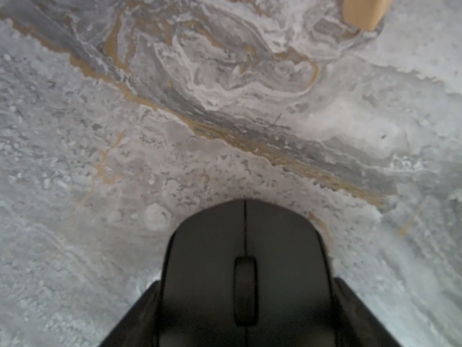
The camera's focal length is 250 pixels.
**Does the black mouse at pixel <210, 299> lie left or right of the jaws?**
I'd say left.

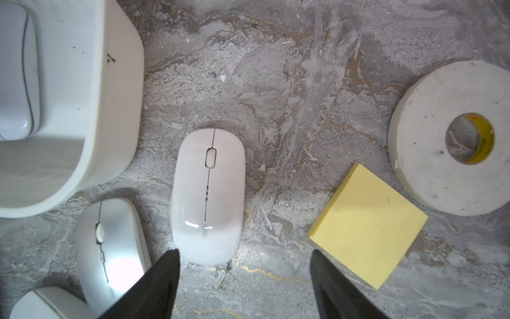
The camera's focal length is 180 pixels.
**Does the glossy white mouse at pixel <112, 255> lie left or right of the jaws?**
I'd say left.

